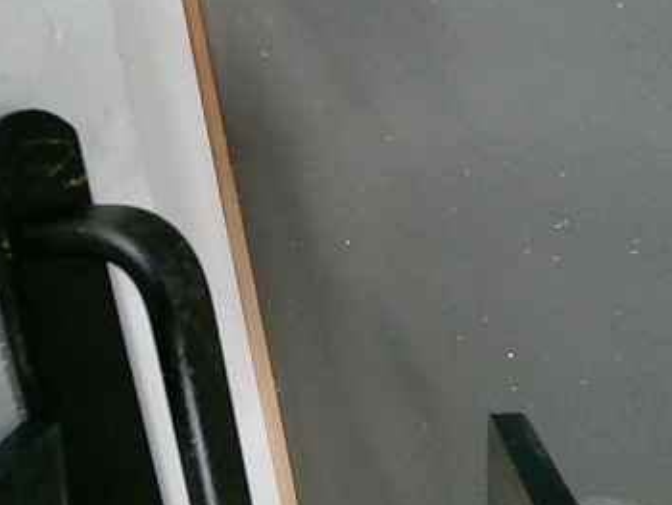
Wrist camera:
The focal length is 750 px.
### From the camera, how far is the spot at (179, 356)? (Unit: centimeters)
13.6 cm.

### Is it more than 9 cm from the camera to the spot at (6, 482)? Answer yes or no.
Yes

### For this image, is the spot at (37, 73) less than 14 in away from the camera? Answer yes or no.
Yes

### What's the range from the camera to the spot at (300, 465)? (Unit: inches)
About 13.6 in from the camera.

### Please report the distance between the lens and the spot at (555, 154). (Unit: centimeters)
25.8 cm, roughly.

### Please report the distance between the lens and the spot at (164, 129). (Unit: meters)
Looks like 0.261 m.

